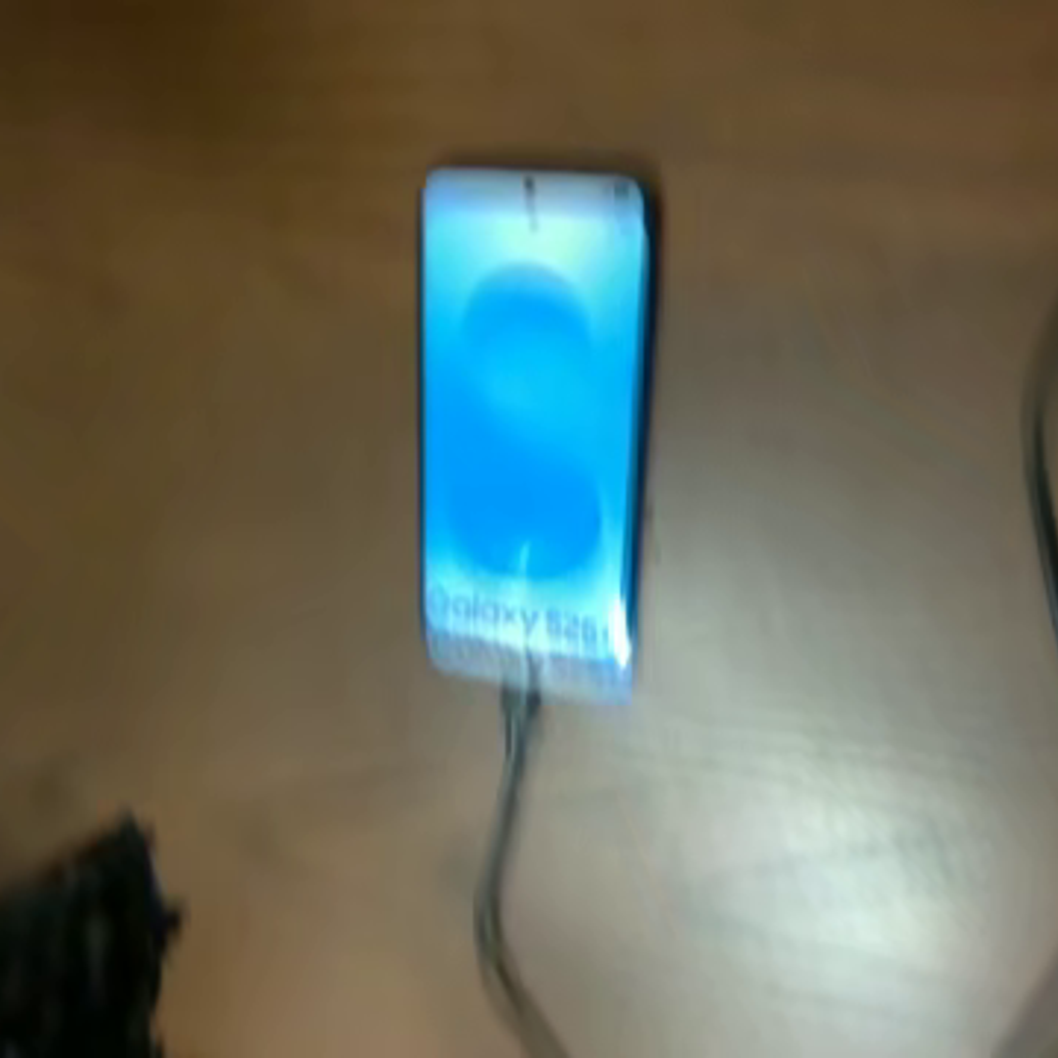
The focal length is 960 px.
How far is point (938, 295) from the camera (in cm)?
25.5
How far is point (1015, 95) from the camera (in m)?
0.236
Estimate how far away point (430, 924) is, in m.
0.373
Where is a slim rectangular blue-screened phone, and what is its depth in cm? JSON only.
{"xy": [539, 239], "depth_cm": 27.5}
